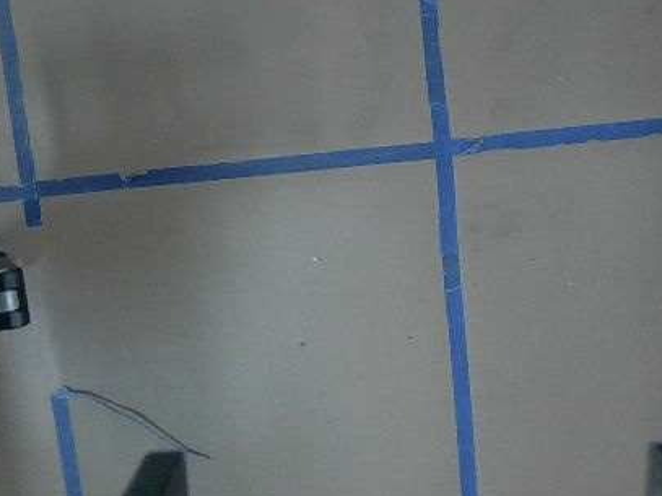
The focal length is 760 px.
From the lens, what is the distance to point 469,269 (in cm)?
45.2

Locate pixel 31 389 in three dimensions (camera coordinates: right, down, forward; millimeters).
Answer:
(-185, 87, 482)

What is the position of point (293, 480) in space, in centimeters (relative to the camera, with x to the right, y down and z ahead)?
(-2.3, 14.5, 48.6)

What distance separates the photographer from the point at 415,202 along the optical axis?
0.45 m

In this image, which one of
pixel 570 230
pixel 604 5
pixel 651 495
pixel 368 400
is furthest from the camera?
pixel 368 400

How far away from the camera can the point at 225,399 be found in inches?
18.78

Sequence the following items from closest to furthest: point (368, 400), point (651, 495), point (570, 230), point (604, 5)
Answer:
point (651, 495) → point (604, 5) → point (570, 230) → point (368, 400)

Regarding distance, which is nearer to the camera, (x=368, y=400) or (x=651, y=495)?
(x=651, y=495)

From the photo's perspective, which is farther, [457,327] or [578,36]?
[457,327]

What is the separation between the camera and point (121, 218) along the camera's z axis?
0.46m

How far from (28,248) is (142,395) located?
114 mm

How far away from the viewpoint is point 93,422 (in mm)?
485

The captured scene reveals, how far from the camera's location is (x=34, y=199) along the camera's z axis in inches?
17.98

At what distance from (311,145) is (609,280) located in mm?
194

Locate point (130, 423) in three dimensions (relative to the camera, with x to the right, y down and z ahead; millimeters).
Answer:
(-124, 109, 484)

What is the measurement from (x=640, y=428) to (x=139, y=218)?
330mm

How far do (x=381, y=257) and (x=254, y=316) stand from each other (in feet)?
0.28

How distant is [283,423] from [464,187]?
0.18 metres

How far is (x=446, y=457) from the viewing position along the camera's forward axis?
0.48 meters

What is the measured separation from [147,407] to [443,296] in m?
0.20

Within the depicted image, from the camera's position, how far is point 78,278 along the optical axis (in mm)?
466

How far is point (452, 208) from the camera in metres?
0.45

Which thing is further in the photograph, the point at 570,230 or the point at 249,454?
the point at 249,454
